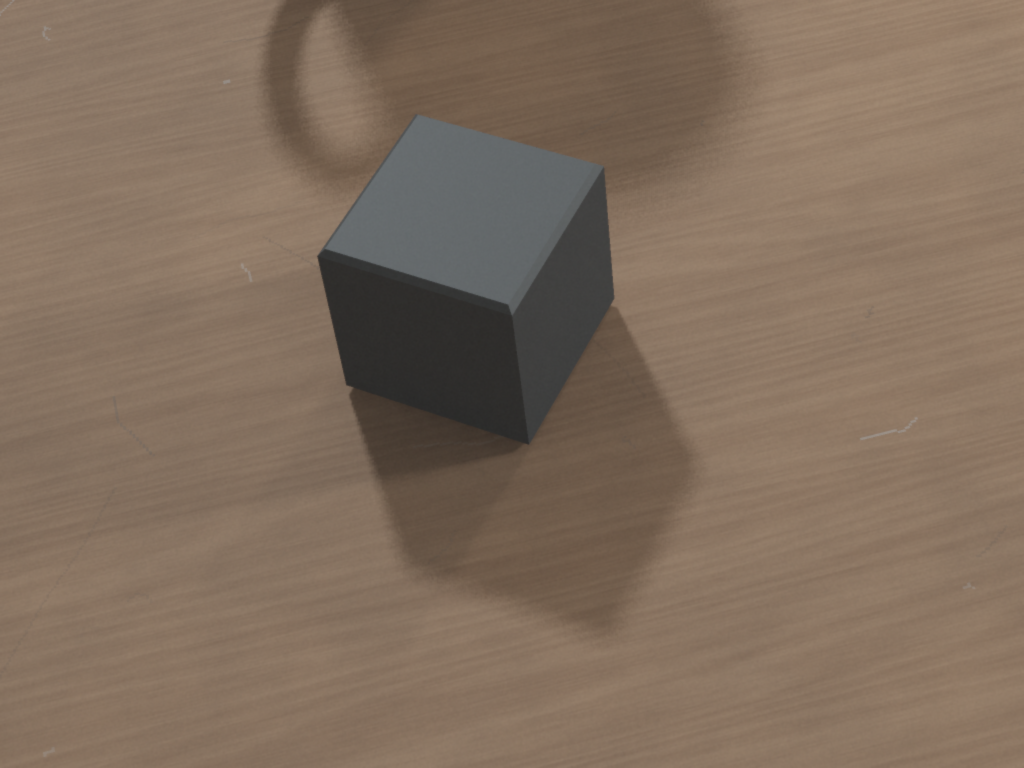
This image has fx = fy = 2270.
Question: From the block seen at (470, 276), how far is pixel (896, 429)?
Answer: Approximately 10.5 cm.

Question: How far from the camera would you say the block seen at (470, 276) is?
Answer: Depth: 49.1 cm.

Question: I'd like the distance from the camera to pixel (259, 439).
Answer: Around 52.9 cm.

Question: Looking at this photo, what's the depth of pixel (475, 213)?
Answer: Roughly 50.3 cm from the viewpoint.

